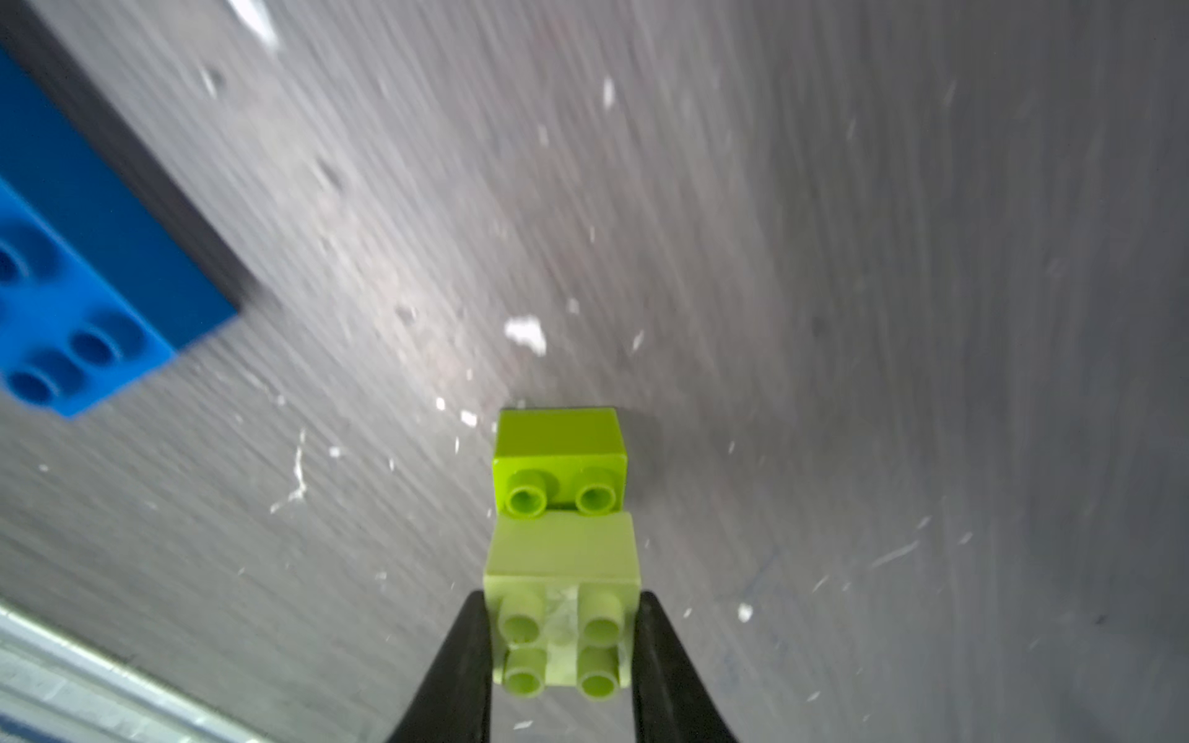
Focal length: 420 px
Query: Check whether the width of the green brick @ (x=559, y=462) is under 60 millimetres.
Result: Yes.
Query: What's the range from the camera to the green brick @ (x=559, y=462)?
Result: About 0.095 metres.
